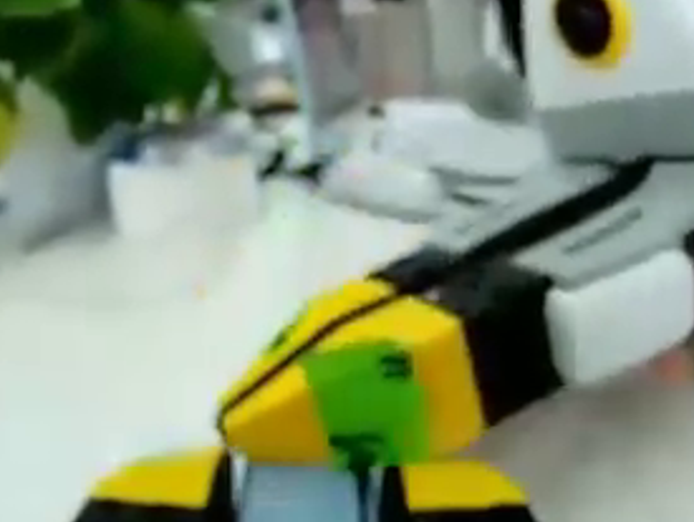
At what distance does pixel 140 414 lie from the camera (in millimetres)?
158

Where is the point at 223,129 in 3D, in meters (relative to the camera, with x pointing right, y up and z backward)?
(-0.093, 0.097, -0.386)

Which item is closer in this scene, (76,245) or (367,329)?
(367,329)

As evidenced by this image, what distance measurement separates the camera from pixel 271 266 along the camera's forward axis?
0.921 feet

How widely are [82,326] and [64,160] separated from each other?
0.187 meters

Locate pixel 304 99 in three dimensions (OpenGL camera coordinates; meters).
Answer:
(-0.036, 0.135, -0.436)

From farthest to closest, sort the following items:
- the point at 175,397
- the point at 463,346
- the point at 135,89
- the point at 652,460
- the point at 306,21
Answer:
the point at 306,21
the point at 135,89
the point at 175,397
the point at 652,460
the point at 463,346

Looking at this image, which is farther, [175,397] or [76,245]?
[76,245]

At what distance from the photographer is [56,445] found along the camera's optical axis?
140 mm

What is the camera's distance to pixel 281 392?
0.097 meters

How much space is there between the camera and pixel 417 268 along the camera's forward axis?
0.442 feet

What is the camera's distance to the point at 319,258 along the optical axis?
0.957ft

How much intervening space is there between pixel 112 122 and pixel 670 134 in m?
0.336

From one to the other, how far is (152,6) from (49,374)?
241 mm

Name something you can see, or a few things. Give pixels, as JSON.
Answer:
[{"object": "plant", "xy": [36, 21]}]

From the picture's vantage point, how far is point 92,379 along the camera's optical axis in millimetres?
176

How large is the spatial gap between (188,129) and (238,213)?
0.083 m

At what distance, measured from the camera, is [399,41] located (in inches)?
231.90
